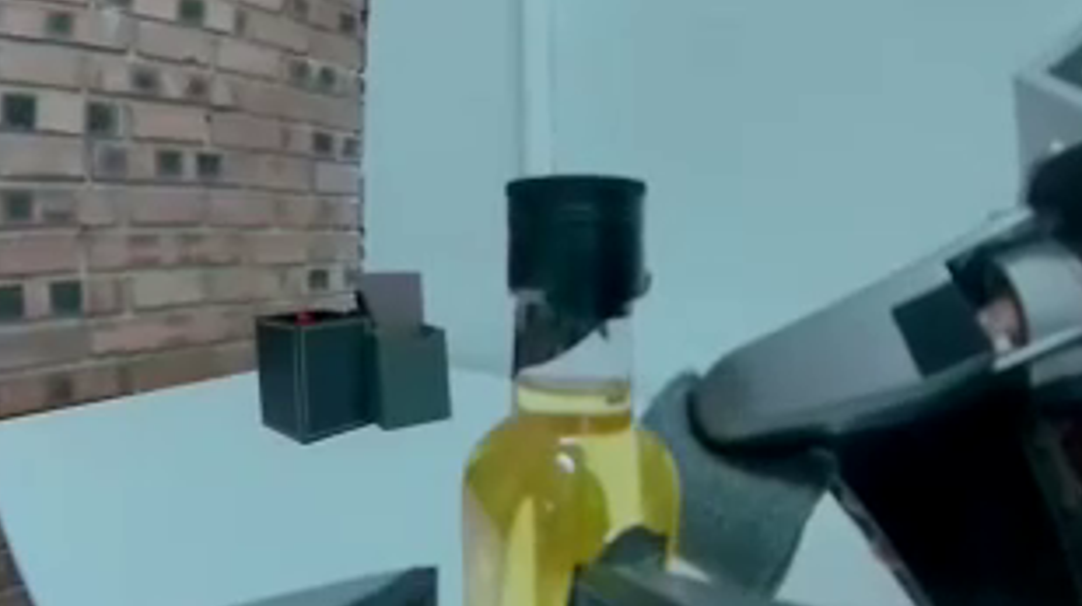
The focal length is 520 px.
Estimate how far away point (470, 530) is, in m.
0.116
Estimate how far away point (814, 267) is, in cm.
52.5
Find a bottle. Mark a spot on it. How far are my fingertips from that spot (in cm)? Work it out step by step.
Where the fingertips would meet: pixel (519, 554), depth ≈ 11.0 cm
Bottle: pixel (569, 471), depth ≈ 10.5 cm
Ahead = object depth - fingertip depth = 10.5 - 11.0 = -0.5 cm
Right of the fingertips ≈ 1.0 cm
Down from the fingertips ≈ -2.1 cm
Distance = √(ahead² + right² + down²) = √((-0.5)² + 1.0² + (-2.1)²) = 2.4 cm
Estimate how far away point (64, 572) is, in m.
0.250
